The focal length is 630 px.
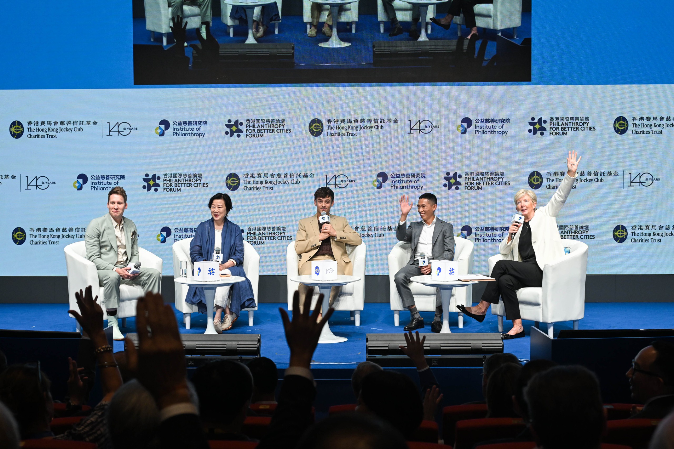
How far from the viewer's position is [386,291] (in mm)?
7188

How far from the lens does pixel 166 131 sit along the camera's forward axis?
699 cm

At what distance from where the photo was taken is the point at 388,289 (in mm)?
7223

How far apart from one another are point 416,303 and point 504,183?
190 cm

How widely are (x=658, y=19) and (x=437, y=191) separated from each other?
3078mm

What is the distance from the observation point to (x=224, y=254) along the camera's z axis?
604 centimetres

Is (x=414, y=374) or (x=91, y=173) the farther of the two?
(x=91, y=173)

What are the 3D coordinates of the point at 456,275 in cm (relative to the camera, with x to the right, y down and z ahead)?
(100, 43, 527)

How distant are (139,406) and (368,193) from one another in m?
5.81

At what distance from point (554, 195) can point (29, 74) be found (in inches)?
227

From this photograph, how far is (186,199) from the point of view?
7031mm

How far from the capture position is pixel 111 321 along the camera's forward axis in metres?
5.57

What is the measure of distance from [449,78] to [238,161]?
252 cm

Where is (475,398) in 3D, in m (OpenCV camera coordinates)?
(0.70, 0.89, 3.20)

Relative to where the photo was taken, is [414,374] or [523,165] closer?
[414,374]

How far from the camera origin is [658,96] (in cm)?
693

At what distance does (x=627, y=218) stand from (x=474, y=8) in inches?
114

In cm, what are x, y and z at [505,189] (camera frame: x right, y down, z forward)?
(188, -38, 698)

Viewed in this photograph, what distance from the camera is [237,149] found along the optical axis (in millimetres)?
7012

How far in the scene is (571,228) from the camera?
7.03 meters
